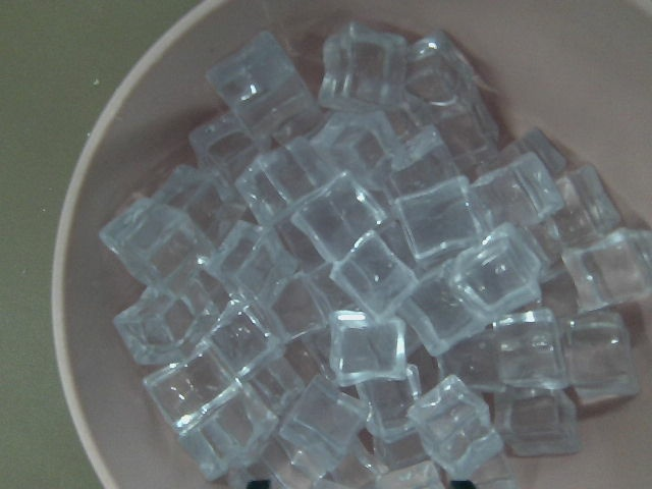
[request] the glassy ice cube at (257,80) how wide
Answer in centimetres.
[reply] 2.3 centimetres
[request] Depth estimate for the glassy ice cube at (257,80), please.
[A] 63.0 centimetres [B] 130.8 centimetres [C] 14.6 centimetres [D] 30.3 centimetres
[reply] [C]
